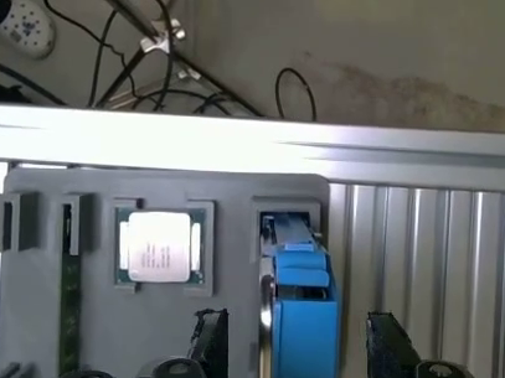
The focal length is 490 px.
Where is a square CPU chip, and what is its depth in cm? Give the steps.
Location: (160, 246)
Opposite edges: (118, 246), (202, 246)
Size in pixels = 202 - 118 = 84 px
Real size ≈ 5.1 cm
Distance from the camera = focal length · real size / size in pixels = 490 · 5.1 / 84 = 29.8 cm
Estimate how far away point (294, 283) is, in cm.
14.7
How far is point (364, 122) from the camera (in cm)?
116.5
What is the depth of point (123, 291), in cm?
30.0
